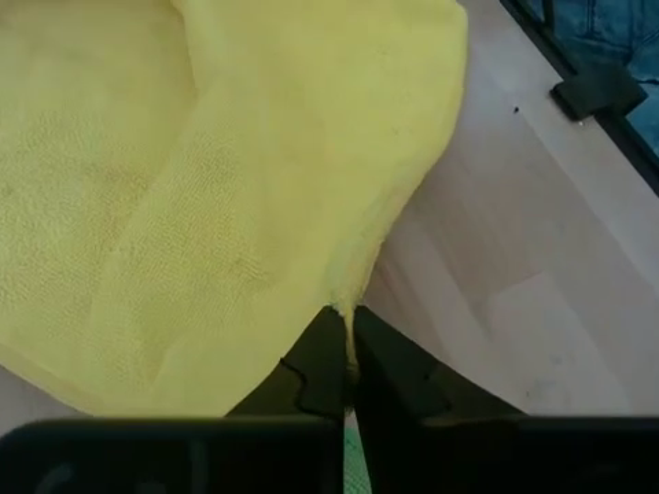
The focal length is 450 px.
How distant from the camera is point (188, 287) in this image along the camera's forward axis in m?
0.19

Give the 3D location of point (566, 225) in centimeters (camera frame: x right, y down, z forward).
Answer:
(12.5, -1.1, 24.2)

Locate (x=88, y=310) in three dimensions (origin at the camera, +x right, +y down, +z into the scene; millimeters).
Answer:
(-103, 27, 182)

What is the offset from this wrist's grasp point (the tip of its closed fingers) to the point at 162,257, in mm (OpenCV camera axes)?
(-78, -16, 83)

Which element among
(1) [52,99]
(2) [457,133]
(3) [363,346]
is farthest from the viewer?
(2) [457,133]

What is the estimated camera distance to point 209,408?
17.5 centimetres

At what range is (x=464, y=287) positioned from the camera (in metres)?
0.22

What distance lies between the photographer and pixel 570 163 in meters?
0.26

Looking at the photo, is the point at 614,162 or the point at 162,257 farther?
the point at 614,162

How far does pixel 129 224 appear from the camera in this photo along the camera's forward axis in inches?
7.77

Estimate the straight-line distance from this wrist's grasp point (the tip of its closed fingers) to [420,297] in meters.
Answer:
0.11

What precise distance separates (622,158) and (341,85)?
6.71 inches

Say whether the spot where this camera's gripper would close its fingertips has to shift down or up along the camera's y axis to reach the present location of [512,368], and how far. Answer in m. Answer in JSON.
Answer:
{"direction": "down", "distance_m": 0.035}

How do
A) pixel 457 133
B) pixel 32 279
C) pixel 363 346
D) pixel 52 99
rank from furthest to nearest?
pixel 457 133 → pixel 52 99 → pixel 32 279 → pixel 363 346

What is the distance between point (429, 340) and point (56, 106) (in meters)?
0.22

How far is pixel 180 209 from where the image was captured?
0.20 m

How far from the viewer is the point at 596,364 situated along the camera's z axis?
212 millimetres

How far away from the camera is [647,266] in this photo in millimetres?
239

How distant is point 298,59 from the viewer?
9.82 inches

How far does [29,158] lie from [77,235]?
0.05 meters

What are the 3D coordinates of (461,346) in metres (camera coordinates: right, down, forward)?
(0.060, 0.045, 0.205)

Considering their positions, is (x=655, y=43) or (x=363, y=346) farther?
(x=655, y=43)

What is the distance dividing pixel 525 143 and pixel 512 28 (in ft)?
0.32

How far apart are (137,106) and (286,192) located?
9.3 centimetres

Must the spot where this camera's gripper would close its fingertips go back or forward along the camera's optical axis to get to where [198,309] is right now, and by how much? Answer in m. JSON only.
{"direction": "forward", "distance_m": 0.078}

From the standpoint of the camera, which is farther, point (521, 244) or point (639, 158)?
point (639, 158)

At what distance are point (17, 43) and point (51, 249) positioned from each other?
0.420 ft
